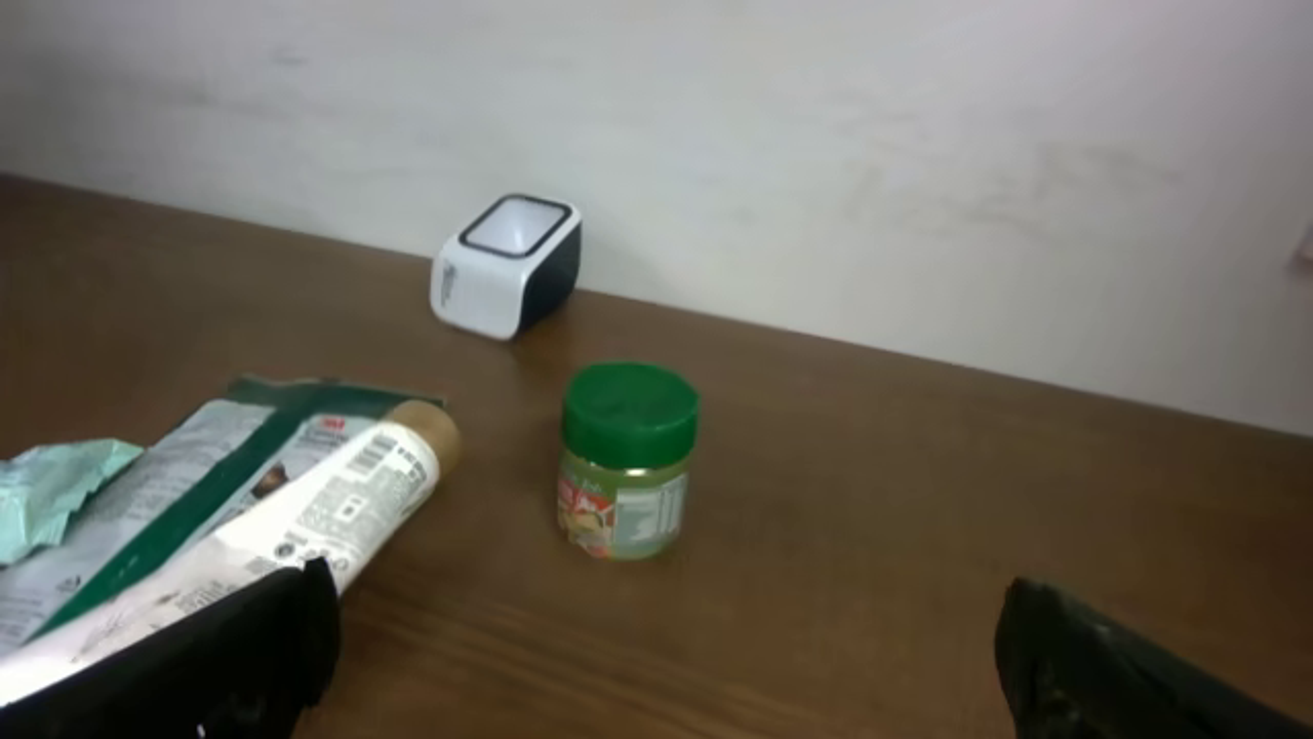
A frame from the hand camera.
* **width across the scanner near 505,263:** 12.0 cm
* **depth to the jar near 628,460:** 30.7 cm
